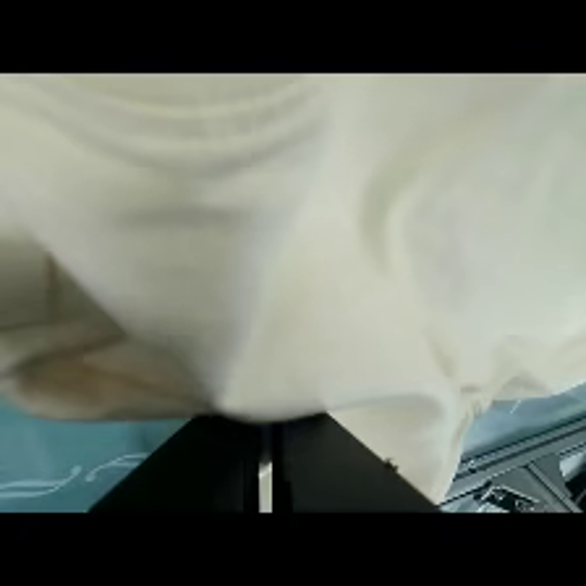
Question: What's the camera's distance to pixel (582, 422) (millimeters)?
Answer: About 502 millimeters from the camera.

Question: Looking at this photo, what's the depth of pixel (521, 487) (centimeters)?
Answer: Maybe 49.8 centimeters.

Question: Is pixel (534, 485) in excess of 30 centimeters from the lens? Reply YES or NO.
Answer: YES.

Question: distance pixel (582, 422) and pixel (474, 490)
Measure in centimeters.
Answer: Roughly 11.5 centimeters.

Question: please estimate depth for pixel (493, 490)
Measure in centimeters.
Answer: 48.2 centimeters, roughly.

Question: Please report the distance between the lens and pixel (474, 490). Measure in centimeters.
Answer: Somewhere near 46.2 centimeters.

